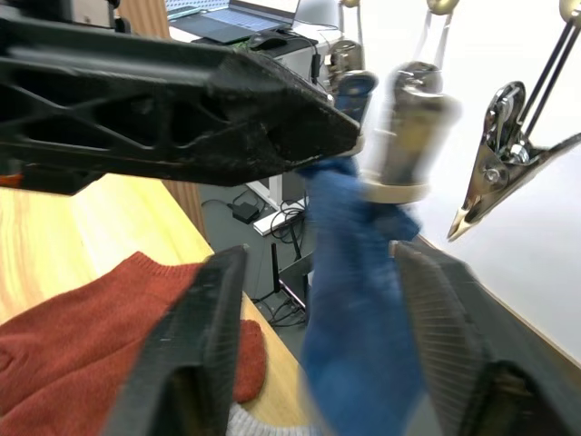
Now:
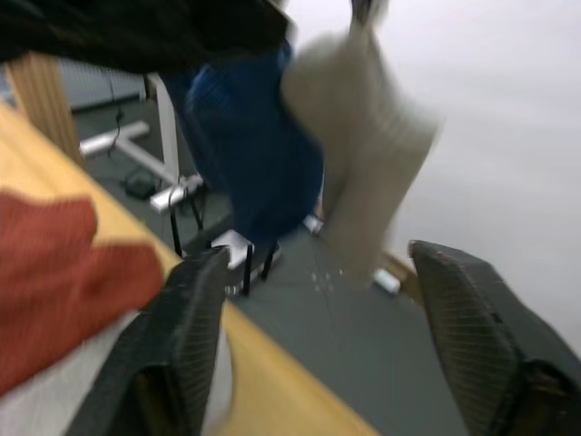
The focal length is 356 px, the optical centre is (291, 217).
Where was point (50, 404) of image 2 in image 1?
out of view
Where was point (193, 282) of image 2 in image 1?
on the gripper
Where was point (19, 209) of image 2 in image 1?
[146, 273]
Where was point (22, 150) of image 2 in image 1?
[152, 208]
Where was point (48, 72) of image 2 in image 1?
hidden
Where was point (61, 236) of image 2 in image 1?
hidden
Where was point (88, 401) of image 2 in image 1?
on the gripper
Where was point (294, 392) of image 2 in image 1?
out of view
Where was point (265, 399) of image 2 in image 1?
out of view
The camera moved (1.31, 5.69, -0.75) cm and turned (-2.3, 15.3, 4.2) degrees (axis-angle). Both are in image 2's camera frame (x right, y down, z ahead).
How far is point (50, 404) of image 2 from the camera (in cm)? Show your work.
In image 1: out of view, so can't triangulate
Depth ≈ 18.7 cm
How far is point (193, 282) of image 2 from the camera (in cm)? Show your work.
In image 1: it moves with the camera, so can't triangulate
Depth ≈ 7.8 cm
